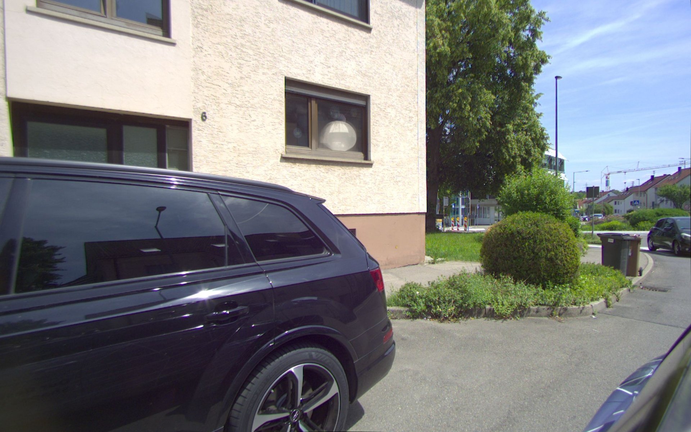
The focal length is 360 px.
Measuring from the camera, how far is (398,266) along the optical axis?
7.96 m

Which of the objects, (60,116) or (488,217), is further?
(488,217)

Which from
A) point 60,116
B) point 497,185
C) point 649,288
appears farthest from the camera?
point 497,185

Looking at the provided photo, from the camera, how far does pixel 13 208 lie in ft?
4.47

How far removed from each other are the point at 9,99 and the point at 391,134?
20.3ft

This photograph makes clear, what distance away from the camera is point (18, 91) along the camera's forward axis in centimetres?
431

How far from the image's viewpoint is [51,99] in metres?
4.49

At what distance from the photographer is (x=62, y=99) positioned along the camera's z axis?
4.54 meters

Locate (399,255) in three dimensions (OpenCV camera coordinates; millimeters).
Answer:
(1299, 932, 7966)

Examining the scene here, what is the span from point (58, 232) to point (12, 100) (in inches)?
172

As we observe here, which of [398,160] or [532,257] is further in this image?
[398,160]

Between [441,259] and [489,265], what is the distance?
282 centimetres

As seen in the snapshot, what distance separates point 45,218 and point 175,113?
4.27 metres

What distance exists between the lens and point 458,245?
38.9 ft

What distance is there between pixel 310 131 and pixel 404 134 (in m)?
2.33

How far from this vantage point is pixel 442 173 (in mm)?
18600

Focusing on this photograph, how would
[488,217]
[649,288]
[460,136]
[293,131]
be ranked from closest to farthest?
[293,131]
[649,288]
[460,136]
[488,217]

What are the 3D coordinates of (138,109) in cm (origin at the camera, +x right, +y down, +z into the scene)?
(-285, -138, 502)

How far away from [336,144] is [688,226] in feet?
49.0

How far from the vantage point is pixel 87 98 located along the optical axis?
15.4 ft

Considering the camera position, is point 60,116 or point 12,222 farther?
point 60,116

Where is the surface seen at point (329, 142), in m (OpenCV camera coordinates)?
(-0.23, -1.34, 7.14)

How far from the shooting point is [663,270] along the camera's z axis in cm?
922
